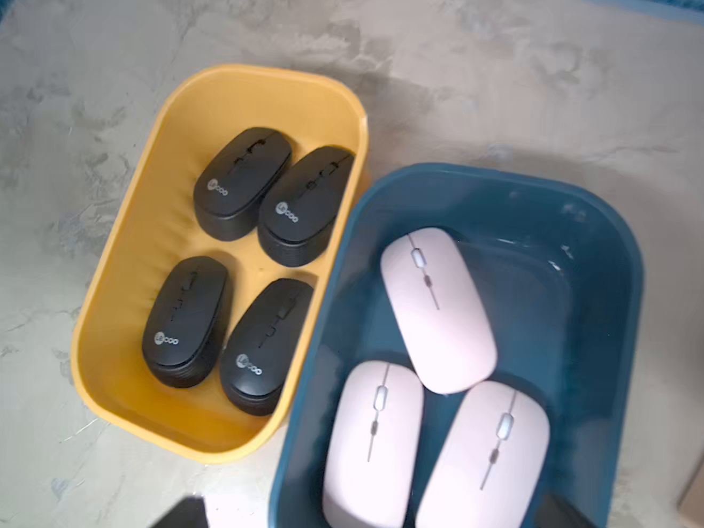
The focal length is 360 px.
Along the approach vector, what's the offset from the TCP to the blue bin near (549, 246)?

18.1 centimetres

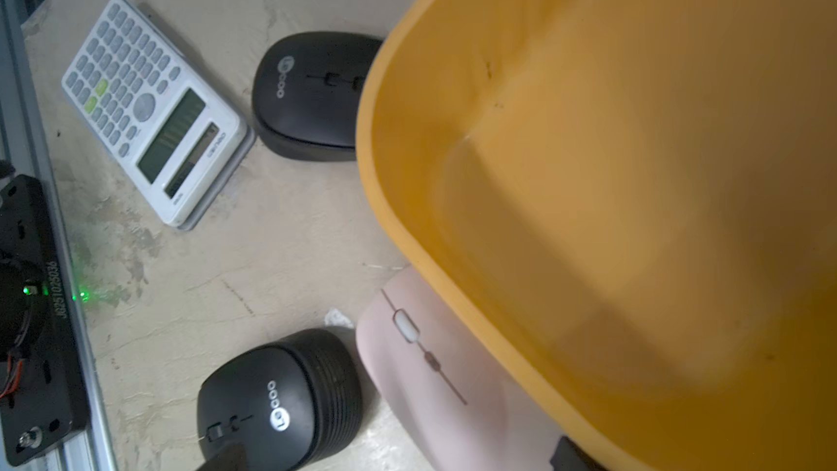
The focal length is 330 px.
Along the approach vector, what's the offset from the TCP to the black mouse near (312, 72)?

12.8 centimetres

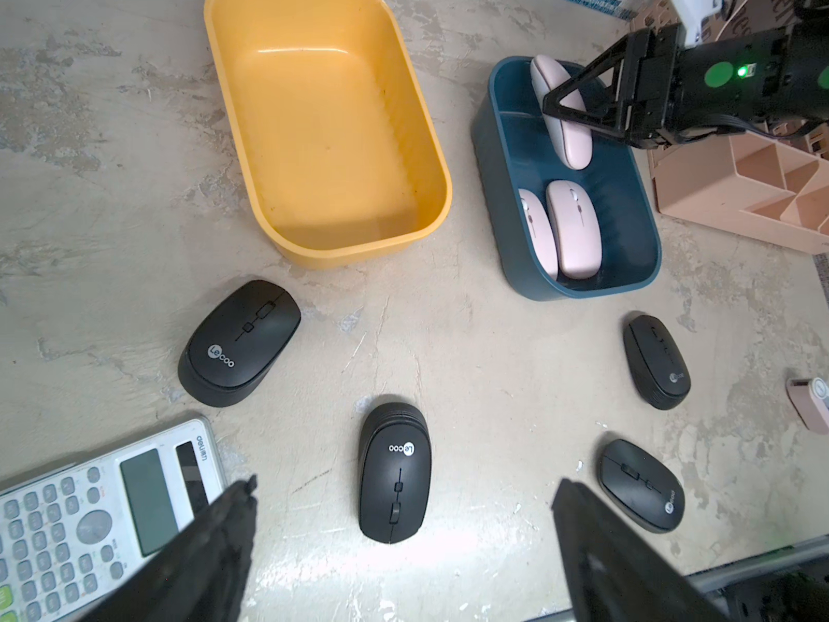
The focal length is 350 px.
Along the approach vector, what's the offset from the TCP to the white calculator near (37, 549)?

6.1 centimetres

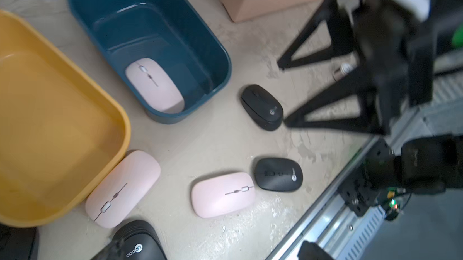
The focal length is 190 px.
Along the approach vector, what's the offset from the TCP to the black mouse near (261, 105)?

28.6 centimetres

